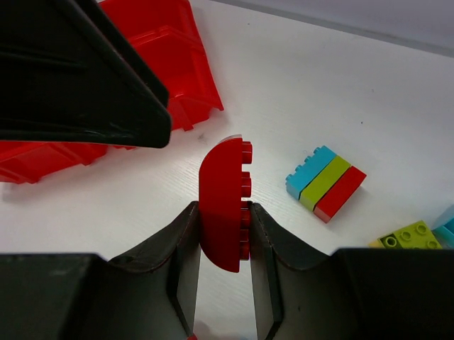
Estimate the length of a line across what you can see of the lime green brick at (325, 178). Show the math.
Physical size ≈ 6.8 cm
Edges: (303, 205), (343, 158)
Size in pixels = √((343 − 303)² + (205 − 158)²) = 62 px
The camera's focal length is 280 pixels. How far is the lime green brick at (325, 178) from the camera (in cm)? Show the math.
Depth = focal length × physical size ÷ size in pixels = 280 × 6.8 ÷ 62 = 30.7 cm
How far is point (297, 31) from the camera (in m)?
0.443
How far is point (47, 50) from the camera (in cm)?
8.0
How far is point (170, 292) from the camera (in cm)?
7.1
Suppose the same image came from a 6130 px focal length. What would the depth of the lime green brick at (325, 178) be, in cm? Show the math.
Depth = focal length × physical size ÷ size in pixels = 6130 × 6.8 ÷ 62 = 672.3 cm
